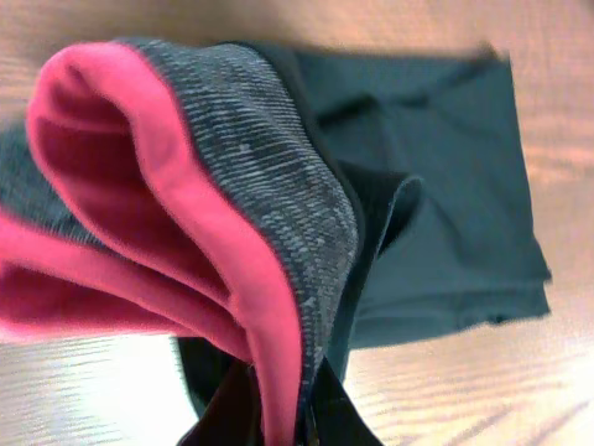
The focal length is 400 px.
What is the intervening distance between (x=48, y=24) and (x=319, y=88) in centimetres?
16.8

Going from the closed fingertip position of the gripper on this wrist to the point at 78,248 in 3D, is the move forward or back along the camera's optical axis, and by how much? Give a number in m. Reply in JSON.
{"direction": "forward", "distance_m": 0.050}

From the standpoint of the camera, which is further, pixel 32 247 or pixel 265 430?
pixel 32 247

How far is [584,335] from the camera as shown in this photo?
1.135 feet

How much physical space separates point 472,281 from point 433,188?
0.076 meters

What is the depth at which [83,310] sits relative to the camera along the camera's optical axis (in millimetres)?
157

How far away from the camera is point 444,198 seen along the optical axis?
29.7 cm

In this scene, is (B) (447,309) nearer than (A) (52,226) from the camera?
No

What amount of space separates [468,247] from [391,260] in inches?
2.59

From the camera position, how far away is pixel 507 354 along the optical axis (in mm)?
327

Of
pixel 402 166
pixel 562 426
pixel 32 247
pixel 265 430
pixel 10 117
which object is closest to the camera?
pixel 265 430

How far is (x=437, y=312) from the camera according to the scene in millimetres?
300

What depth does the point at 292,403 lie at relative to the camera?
2.85 inches

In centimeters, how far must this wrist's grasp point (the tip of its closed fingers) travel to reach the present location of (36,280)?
11.5

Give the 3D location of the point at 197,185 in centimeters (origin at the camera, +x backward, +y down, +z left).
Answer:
(-8.7, -0.8, 2.2)

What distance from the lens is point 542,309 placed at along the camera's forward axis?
13.02 inches

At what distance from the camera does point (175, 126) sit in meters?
0.090

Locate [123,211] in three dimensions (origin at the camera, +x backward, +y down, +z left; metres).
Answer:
(-0.134, -0.004, 0.059)

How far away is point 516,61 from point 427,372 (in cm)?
24.7

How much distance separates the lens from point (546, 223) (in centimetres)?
32.8

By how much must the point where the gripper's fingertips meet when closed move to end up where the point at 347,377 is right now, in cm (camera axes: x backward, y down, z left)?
(-19.5, 7.7, -4.0)

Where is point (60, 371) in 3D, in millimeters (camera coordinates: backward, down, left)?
(-239, 91, 145)

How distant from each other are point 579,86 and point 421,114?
0.146 meters

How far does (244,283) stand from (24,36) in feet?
0.780

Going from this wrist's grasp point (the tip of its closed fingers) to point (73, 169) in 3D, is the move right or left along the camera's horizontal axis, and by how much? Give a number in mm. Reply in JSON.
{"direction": "left", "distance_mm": 70}

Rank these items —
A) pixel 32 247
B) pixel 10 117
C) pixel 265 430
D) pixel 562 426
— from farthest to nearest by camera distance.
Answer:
pixel 562 426 > pixel 10 117 > pixel 32 247 > pixel 265 430
